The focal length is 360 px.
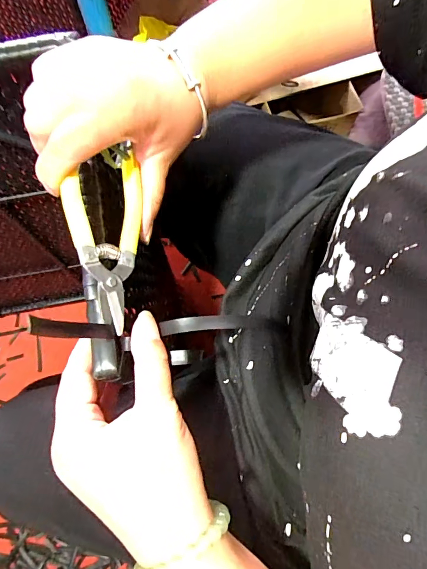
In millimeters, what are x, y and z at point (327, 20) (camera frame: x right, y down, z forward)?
(78, -181, 246)

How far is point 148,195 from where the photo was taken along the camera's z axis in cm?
25.2

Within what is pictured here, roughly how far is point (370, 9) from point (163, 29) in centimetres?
83.8

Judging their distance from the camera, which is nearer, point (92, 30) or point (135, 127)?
point (135, 127)

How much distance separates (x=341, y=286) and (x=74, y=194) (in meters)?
0.17

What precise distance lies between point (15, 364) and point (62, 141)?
0.80 meters

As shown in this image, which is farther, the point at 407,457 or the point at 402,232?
the point at 402,232

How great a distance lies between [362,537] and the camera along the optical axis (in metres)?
0.15

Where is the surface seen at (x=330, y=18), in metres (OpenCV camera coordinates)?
(0.080, -0.181, 0.244)

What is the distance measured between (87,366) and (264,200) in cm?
26.3

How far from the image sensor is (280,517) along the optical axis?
0.874ft

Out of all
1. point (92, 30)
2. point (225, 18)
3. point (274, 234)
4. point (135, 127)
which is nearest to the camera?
point (135, 127)

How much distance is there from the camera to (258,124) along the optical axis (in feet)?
1.33

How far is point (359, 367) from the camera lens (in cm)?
16.9

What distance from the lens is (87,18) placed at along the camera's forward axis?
31.51 inches

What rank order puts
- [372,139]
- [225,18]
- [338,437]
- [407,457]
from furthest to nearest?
1. [372,139]
2. [225,18]
3. [338,437]
4. [407,457]

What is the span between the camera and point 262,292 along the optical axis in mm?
360

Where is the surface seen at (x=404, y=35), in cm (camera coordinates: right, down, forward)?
(13.5, -17.6, 25.4)

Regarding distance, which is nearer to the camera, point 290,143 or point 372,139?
point 290,143

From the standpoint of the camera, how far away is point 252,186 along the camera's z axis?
1.310 feet

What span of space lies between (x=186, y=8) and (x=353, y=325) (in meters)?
1.21

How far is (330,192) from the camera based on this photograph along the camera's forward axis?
1.217 ft
